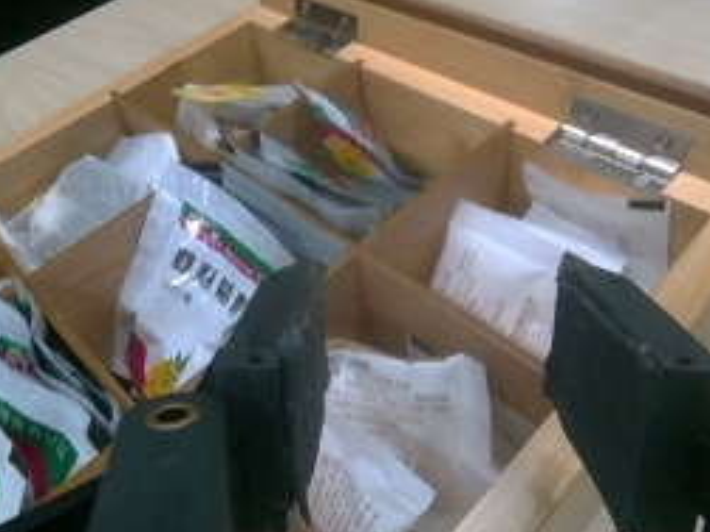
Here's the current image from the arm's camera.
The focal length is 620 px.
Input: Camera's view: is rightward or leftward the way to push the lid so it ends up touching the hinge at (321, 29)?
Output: Leftward.
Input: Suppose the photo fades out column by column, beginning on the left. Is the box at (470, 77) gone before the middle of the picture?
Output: No.
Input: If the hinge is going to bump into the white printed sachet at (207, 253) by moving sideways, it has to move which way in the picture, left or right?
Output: Left.
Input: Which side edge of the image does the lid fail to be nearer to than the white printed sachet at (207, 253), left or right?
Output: Left.
